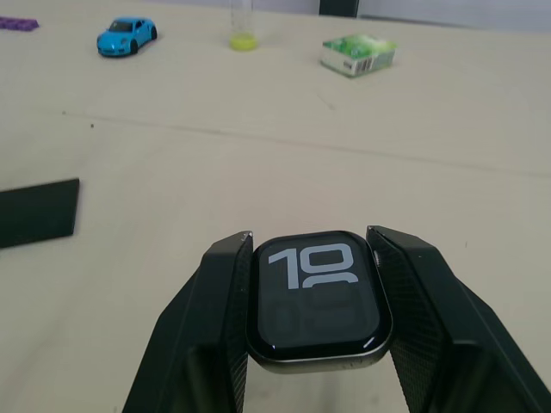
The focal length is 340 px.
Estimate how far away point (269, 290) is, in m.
0.085
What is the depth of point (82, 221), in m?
0.209
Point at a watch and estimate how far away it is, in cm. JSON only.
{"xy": [315, 298], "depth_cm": 8.1}
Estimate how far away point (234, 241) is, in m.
0.090
